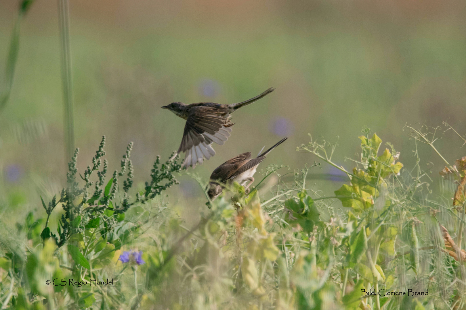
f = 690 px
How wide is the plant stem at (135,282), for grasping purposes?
about 0.3 centimetres
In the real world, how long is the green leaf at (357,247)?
about 4.7 centimetres
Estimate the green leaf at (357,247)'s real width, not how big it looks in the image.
about 1.9 centimetres
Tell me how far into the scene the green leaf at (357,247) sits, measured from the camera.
about 79.0 centimetres
